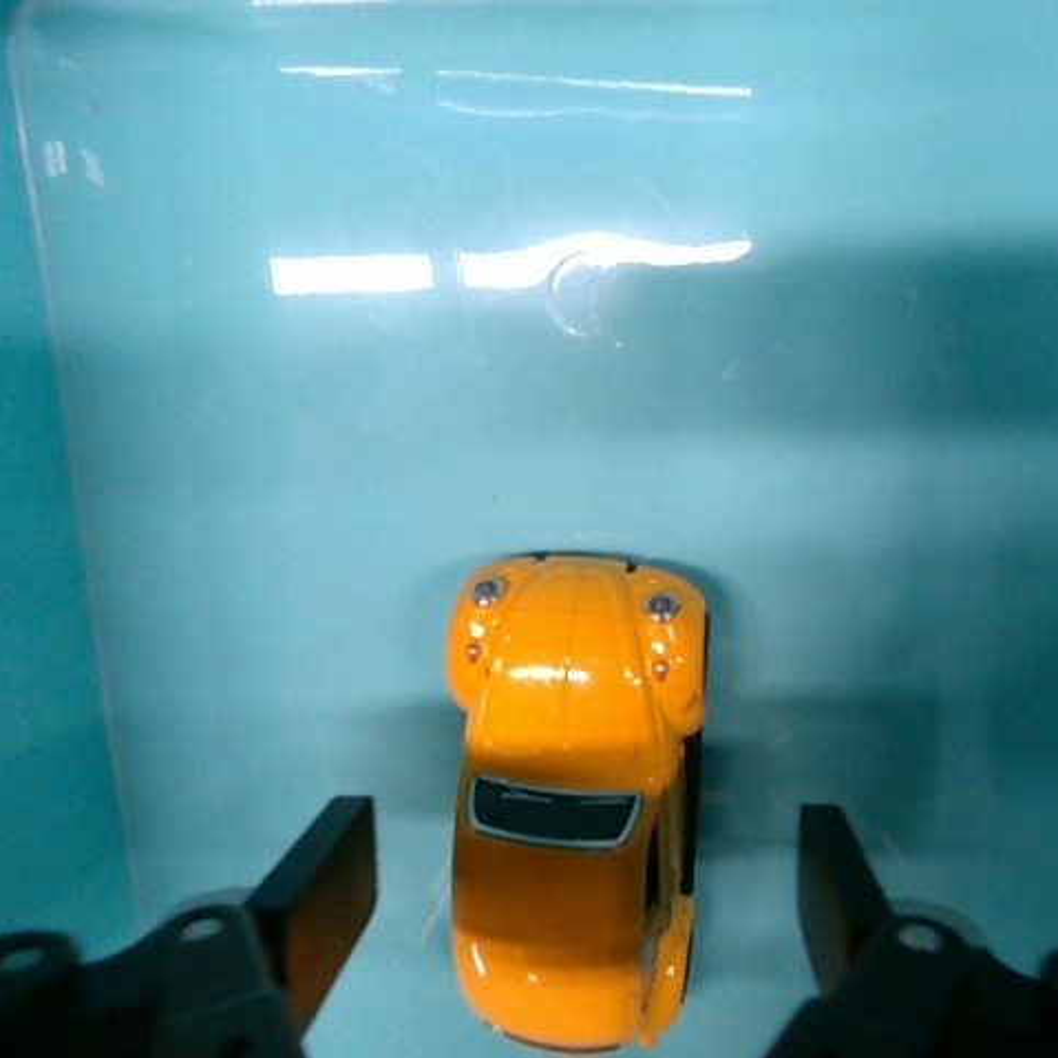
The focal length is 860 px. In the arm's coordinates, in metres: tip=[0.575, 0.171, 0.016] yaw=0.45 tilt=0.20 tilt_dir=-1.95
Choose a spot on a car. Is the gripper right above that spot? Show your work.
Car: pixel (577, 652)
Where the gripper would land: (587, 863)
Offset right in the image ≈ 0.001 m
Offset up in the image ≈ 0.045 m
Image right, in the arm's axes = (cos(yaw), sin(yaw)) = (cos(0.45), sin(0.45)) = (0.900, 0.435)
Image up, in the arm's axes = (-sin(yaw), cos(yaw)) = (-0.435, 0.900)
Move = offset right × image right + offset up × image up = 0.001 × (0.900, 0.435) + 0.045 × (-0.435, 0.900) = (-0.019, 0.041) m
Target = tip + move = (0.575, 0.171) + (-0.019, 0.041) = (0.556, 0.212) m
Length of the move = √((-0.019)² + 0.041²) = 0.045 m
Lined up (within 0.02 m)? 0.045 ≥ 0.02, so no
